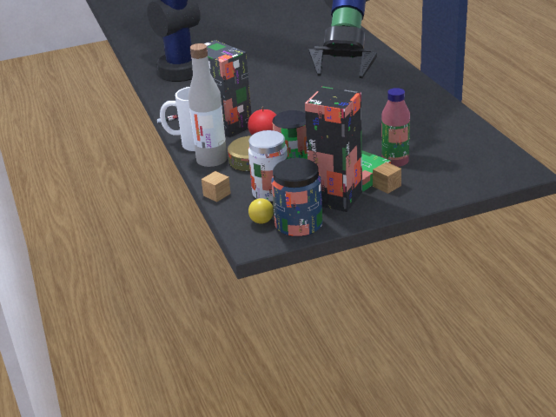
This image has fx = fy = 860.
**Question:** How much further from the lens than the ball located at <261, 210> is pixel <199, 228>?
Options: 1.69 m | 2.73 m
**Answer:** 1.69 m

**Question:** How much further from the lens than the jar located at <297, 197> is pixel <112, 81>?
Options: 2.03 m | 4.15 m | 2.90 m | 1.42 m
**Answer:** 2.90 m

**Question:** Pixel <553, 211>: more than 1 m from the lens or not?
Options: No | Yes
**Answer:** Yes

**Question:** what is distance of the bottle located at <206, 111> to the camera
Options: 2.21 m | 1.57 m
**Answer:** 1.57 m

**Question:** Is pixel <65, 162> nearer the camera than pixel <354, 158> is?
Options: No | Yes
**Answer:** No

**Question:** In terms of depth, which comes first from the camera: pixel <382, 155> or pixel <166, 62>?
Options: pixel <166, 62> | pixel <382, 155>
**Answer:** pixel <382, 155>

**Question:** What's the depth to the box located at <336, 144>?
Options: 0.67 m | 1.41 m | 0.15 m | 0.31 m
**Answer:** 1.41 m

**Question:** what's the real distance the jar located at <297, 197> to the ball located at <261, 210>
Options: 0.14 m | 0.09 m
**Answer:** 0.09 m

